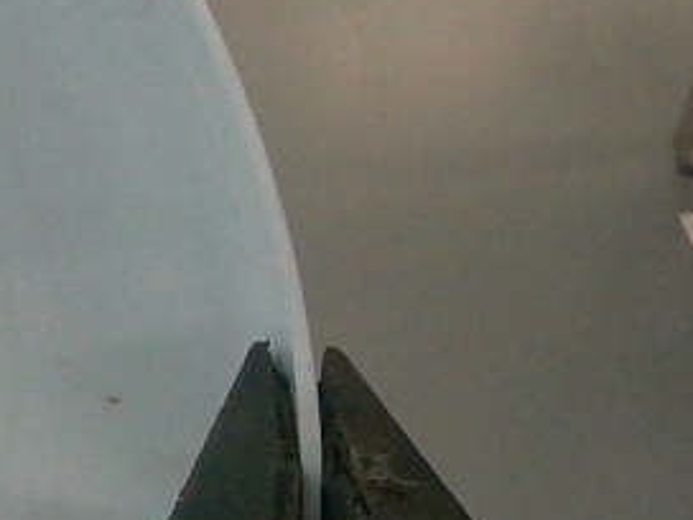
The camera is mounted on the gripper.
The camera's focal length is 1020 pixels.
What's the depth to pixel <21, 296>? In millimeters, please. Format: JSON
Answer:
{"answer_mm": 113}
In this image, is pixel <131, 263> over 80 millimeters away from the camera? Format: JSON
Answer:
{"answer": true}
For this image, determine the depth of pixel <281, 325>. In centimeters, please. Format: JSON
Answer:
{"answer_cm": 9.1}
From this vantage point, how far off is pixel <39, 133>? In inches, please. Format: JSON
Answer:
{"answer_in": 4.1}
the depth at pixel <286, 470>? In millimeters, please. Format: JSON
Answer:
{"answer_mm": 82}
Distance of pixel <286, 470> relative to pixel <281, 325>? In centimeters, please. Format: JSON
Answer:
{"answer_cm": 1.4}
